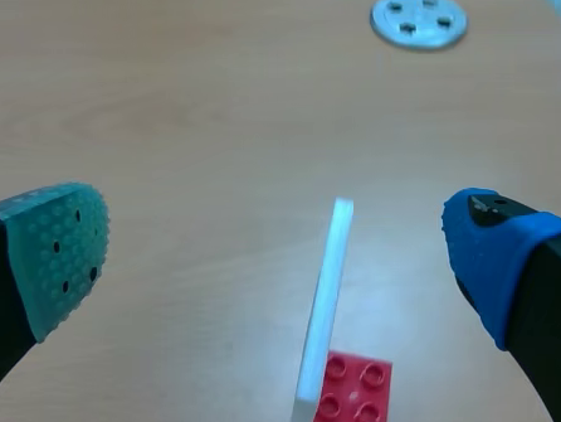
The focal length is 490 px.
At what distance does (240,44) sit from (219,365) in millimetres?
241

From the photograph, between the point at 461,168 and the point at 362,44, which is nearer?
the point at 461,168

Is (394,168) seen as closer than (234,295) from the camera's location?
No

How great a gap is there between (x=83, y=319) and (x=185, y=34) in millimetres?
230

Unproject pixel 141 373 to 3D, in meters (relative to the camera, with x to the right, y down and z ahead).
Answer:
(-0.062, 0.073, 0.230)

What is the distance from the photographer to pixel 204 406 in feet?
0.724

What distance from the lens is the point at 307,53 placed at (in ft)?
1.190

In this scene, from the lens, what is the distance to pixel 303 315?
0.243 m

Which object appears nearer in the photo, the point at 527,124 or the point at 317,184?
the point at 317,184

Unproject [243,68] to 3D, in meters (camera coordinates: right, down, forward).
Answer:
(-0.026, -0.102, 0.354)

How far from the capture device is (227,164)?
0.302 m

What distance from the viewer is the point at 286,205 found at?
0.282 meters

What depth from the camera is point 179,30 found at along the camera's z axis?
38.3 centimetres

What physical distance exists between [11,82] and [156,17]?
11.7 cm

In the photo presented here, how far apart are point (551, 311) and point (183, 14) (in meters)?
0.380

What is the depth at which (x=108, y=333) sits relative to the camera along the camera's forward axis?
0.242 metres

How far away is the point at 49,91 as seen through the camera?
344mm
